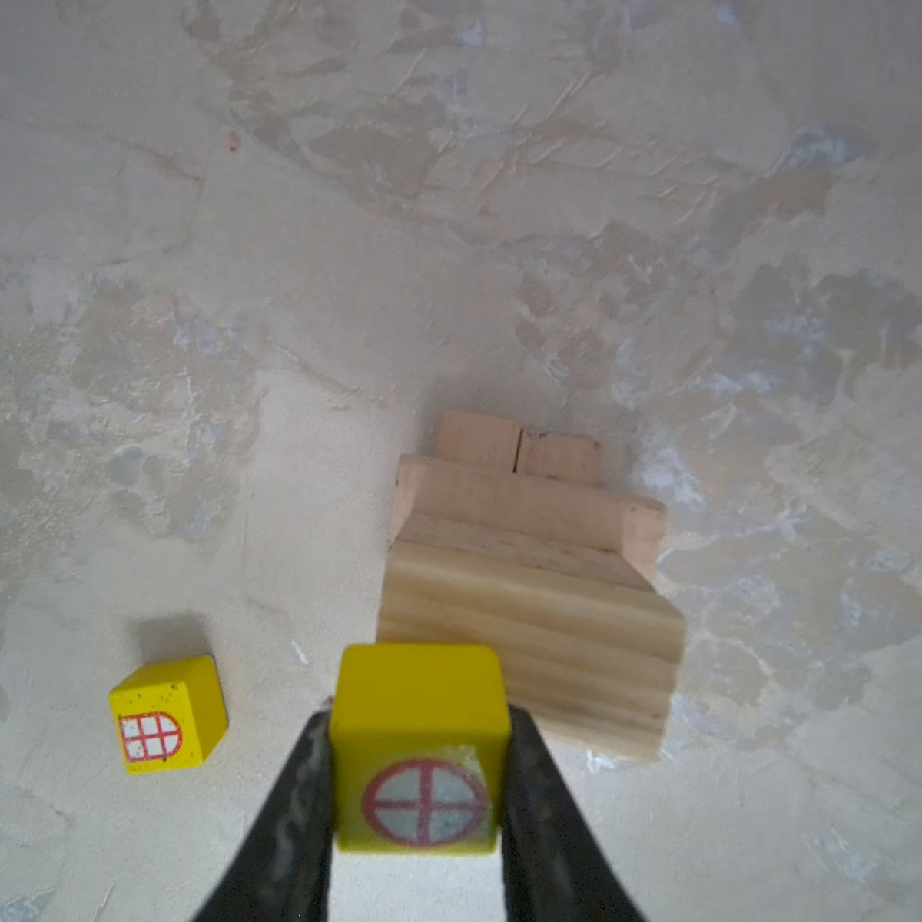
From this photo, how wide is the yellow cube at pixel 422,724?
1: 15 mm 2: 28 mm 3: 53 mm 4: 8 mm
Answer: 2
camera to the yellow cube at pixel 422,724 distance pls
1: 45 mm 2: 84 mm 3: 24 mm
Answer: 2
